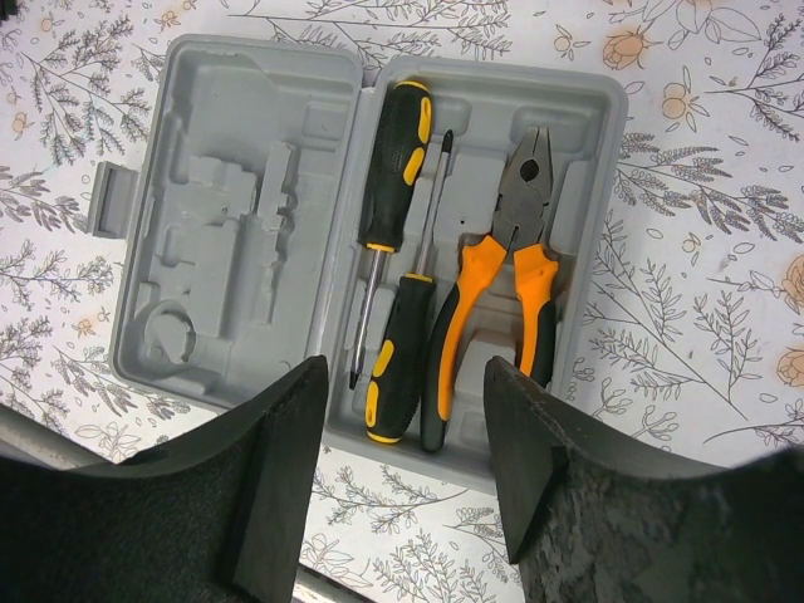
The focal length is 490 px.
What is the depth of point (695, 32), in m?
0.23
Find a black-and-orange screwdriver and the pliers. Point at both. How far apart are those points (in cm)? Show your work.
Black-and-orange screwdriver: pixel (406, 118), depth ≈ 24.0 cm
Pliers: pixel (520, 222), depth ≈ 23.1 cm
Offset in the image plane ≈ 7.5 cm
Depth offset = 24.0 - 23.1 = 0.9 cm
Distance = √(offset in the image plane² + depth offset²) = √(7.5² + 0.9²) = 7.6 cm
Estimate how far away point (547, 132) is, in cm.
23.3
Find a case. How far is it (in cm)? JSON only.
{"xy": [239, 212], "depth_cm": 27.2}
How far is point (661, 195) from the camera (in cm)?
23.6
